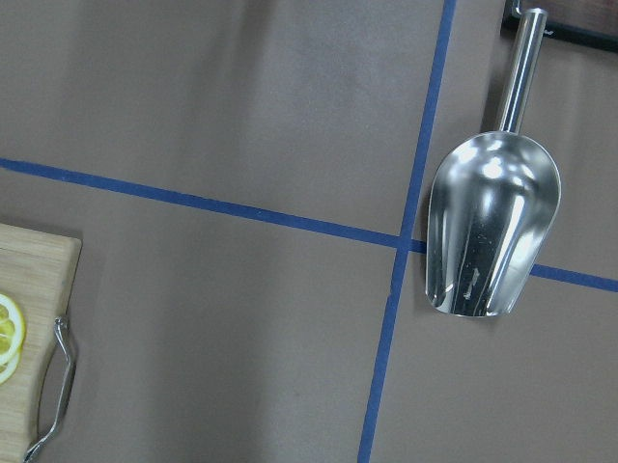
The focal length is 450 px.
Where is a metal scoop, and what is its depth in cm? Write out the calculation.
Pixel: (494, 202)
Endpoints: (459, 145), (560, 191)
Size in pixels = sqrt((560 - 459)**2 + (191 - 145)**2) = 111 px
Physical size ~ 8.2 cm
Depth = focal length * physical size / size in pixels = 450 * 8.2 / 111 = 33.2 cm
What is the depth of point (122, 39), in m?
0.378
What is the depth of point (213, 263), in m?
0.369
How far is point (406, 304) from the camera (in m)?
0.371
